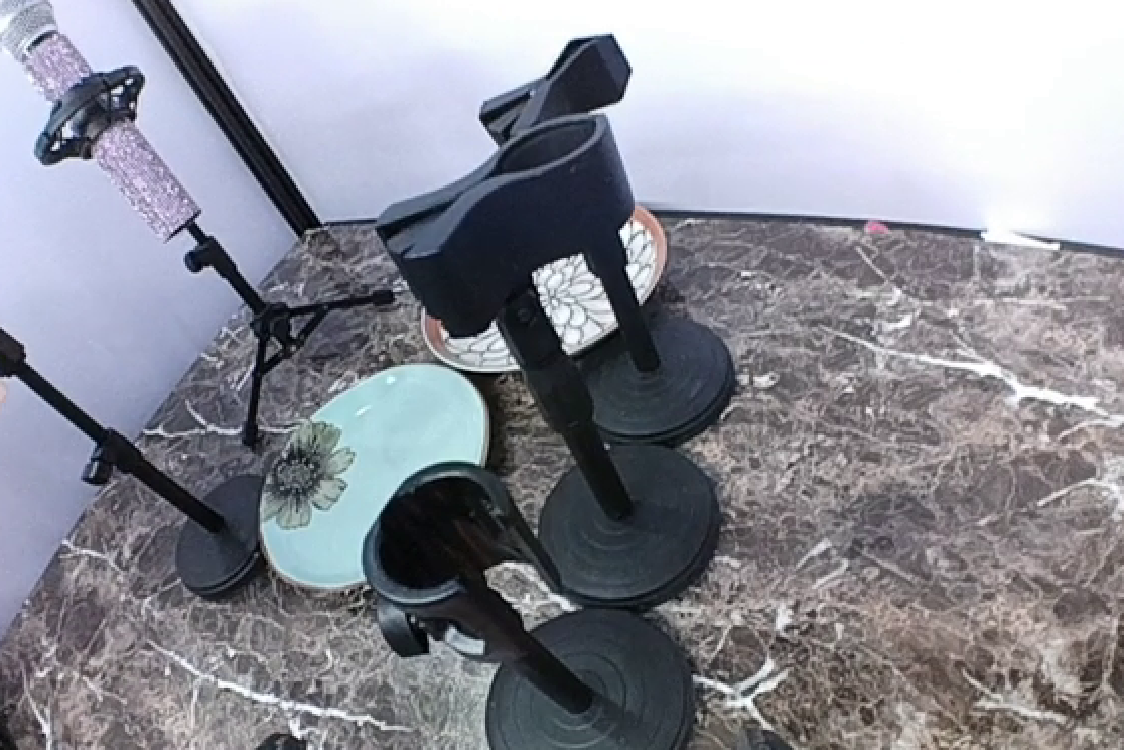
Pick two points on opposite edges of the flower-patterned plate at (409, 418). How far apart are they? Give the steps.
Real size ~ 19.5 cm
Edges: (271, 562), (460, 375)
Size in pixels = sqrt((460 - 271)**2 + (562 - 375)**2) = 266 px
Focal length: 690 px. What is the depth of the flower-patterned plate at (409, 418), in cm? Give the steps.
Depth = focal length * real size / size in pixels = 690 * 19.5 / 266 = 50.6 cm
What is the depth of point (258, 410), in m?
0.643
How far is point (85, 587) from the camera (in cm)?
58.9
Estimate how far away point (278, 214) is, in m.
0.896
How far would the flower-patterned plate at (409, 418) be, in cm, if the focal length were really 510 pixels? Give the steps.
Depth = focal length * real size / size in pixels = 510 * 19.5 / 266 = 37.4 cm
